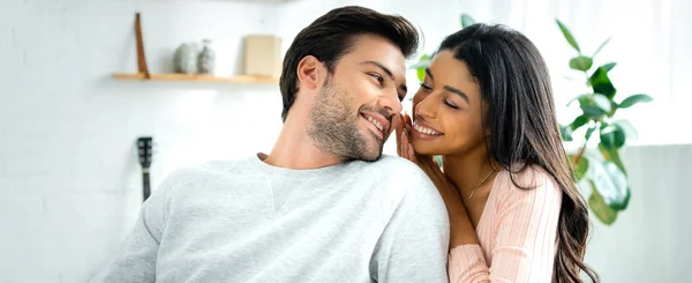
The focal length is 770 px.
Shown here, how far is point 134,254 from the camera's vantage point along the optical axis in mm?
1700

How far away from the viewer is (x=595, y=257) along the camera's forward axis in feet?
12.0

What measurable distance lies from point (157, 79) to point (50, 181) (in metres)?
0.81

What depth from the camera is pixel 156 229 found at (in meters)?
1.72

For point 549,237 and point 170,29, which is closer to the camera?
point 549,237

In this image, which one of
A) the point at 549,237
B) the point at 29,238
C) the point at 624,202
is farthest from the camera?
the point at 29,238

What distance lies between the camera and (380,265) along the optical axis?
60.1 inches

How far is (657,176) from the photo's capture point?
11.5 ft

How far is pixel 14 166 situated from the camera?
417cm

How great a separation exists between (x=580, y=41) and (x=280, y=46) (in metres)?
1.66

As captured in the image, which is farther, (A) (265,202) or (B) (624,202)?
(B) (624,202)

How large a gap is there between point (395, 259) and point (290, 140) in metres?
0.43

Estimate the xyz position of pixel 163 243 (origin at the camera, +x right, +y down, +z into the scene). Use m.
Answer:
(-0.40, 0.22, 1.67)

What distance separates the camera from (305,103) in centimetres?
182

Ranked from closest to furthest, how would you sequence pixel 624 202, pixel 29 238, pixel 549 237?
1. pixel 549 237
2. pixel 624 202
3. pixel 29 238

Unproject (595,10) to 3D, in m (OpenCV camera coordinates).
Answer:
(1.23, -0.64, 3.82)

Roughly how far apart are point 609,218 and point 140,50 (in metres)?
2.62

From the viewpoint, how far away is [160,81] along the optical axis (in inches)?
173

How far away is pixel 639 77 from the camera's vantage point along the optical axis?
365cm

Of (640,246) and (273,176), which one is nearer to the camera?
(273,176)

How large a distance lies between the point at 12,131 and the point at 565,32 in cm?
290

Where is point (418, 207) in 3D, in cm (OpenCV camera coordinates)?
(14, 13, 152)

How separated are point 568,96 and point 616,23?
1.52 feet
